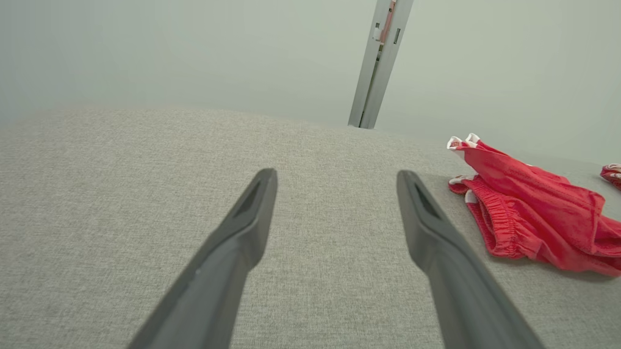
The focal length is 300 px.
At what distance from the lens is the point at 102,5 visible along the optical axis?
25.10 inches

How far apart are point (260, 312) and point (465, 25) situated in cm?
76.4

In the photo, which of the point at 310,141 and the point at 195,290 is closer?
the point at 195,290

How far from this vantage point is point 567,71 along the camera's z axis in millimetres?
737

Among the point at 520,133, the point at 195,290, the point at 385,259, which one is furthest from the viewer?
the point at 520,133

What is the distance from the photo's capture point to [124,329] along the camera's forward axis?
0.607 feet

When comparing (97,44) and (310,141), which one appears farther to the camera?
(97,44)

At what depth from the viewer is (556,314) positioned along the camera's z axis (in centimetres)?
23.1

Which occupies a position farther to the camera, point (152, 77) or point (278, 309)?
point (152, 77)

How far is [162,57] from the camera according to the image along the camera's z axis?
702mm

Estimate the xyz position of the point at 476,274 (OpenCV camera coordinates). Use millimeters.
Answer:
(37, 23, 65)

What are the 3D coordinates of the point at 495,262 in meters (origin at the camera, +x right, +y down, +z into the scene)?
(0.171, 0.081, 0.265)

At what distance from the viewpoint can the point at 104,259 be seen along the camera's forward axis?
0.218m

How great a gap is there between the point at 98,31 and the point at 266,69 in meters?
0.382

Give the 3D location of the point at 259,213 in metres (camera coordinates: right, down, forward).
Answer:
(-0.014, 0.011, 0.087)

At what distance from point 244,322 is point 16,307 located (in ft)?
0.460

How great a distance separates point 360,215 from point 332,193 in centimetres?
4.0

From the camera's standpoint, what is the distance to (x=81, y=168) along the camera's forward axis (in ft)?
0.966

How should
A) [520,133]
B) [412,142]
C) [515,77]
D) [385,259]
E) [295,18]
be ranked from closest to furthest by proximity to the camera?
[385,259]
[412,142]
[295,18]
[515,77]
[520,133]

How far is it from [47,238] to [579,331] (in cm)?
41.9

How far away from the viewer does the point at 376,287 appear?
0.750ft

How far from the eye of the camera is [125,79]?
729mm

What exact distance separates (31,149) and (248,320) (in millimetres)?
301
